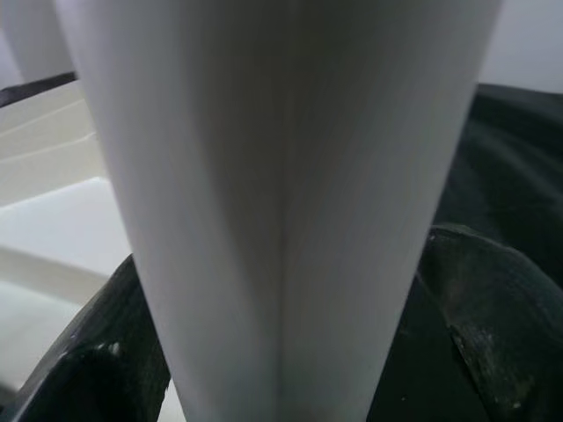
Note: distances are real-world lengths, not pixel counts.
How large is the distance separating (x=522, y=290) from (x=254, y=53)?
0.059 meters

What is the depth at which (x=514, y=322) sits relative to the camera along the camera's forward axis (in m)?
0.062

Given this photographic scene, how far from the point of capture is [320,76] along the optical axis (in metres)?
0.043

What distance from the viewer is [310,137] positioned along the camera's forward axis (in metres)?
0.047

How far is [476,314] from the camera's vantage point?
6.9 centimetres

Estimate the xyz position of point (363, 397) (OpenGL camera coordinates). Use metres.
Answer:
(0.016, -0.039, -0.071)

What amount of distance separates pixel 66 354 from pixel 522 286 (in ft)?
0.253

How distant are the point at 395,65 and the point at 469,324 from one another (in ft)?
0.168

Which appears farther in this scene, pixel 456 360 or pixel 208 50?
pixel 456 360

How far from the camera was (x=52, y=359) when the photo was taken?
0.057m

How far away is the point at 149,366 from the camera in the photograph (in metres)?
0.063

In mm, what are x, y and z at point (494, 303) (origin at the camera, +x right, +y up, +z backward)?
(40, -18, -66)

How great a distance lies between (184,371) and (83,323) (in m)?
0.020

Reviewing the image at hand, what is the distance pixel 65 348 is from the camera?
5.7 centimetres

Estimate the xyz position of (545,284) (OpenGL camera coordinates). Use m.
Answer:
(0.045, -0.014, -0.061)

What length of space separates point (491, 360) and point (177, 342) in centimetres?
5.7

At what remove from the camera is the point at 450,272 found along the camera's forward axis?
7.5cm

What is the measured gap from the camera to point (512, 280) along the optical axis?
0.064 meters

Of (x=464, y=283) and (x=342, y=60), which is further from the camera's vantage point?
(x=464, y=283)
